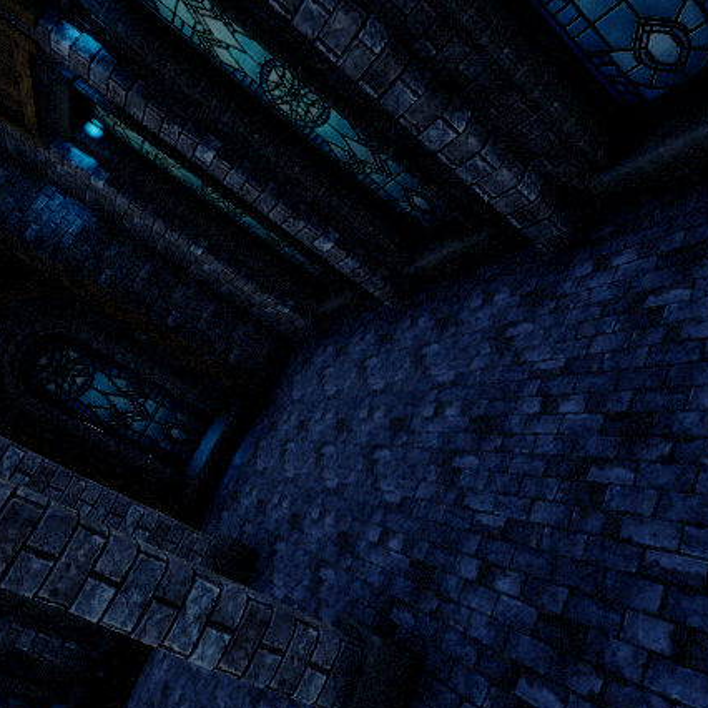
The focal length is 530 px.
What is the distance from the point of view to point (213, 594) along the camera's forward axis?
339 cm

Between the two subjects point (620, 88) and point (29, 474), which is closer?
point (620, 88)

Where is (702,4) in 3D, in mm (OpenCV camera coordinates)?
(2320, -2326, 3837)

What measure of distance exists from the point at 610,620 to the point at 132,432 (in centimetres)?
973

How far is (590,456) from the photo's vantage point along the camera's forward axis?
3.92m

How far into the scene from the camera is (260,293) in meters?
10.3

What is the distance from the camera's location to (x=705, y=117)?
13.6 ft

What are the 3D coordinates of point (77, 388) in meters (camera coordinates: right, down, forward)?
(-5.53, 0.70, 10.32)

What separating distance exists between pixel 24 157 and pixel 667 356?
10.7 metres

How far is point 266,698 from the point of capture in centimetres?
538

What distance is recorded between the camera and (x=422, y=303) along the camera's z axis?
780cm

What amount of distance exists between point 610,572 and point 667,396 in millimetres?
1262

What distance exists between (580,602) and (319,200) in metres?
5.65

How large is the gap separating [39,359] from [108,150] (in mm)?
4305

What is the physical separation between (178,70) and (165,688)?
27.4 feet

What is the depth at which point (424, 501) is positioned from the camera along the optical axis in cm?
516

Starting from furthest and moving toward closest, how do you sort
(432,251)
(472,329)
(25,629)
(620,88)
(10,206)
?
(10,206), (25,629), (432,251), (472,329), (620,88)

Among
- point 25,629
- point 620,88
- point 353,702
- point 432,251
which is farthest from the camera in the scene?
point 25,629

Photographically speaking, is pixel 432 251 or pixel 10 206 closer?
pixel 432 251

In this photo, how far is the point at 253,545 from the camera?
784 centimetres

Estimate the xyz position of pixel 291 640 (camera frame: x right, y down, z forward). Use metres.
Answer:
(-0.44, 2.01, 3.58)

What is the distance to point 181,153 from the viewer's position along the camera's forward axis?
7.71 meters
